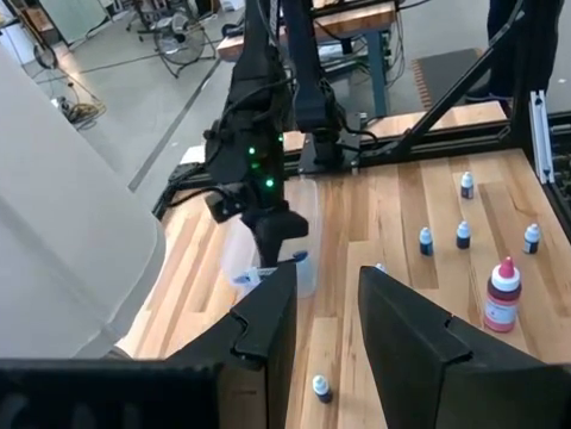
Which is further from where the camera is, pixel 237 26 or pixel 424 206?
pixel 237 26

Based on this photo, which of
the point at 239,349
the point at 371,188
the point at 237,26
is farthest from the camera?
the point at 237,26

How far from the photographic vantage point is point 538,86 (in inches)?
24.74

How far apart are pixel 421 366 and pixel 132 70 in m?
5.625

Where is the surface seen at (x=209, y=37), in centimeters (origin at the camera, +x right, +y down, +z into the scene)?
(-95.8, -224.3, 492.6)

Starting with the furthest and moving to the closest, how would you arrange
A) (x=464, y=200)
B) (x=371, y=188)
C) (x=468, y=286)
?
1. (x=371, y=188)
2. (x=464, y=200)
3. (x=468, y=286)

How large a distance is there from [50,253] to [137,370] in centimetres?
24.6

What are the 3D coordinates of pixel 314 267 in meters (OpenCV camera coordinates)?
(0.048, 0.087, 0.635)

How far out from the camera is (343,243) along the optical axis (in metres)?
0.658

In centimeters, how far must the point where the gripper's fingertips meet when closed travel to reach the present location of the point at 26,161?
23.4

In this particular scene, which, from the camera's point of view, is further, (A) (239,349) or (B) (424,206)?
(B) (424,206)

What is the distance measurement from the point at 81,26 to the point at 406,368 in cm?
574.7

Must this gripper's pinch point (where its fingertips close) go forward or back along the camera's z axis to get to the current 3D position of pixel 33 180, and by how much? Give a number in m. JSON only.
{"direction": "forward", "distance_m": 0.141}

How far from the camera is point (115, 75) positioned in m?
4.983

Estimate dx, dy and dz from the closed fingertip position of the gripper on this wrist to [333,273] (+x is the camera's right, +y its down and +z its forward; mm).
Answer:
(63, 74, 507)

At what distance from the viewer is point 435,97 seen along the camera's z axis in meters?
2.599

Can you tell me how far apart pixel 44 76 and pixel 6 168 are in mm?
5227

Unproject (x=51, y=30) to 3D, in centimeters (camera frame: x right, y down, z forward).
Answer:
(-289.4, -227.6, 484.6)

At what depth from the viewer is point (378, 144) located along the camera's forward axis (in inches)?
31.84

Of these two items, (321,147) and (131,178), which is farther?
(131,178)

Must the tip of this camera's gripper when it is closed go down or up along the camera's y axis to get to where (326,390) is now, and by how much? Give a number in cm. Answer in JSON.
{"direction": "down", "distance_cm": 18.7}

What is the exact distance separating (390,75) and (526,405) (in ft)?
10.773

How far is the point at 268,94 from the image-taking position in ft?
1.622

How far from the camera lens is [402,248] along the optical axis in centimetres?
61.6

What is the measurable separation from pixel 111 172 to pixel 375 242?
442 millimetres

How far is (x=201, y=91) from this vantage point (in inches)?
152.17

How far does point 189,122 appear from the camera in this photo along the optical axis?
3.374 meters
